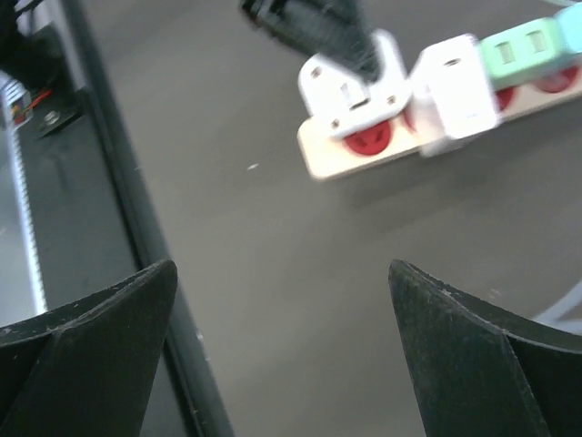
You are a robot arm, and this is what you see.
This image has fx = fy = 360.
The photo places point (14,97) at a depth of 51 centimeters.
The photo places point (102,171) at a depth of 42 centimeters.
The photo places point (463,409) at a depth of 9 centimeters.
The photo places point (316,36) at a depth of 22 centimeters.
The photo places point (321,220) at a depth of 33 centimeters.
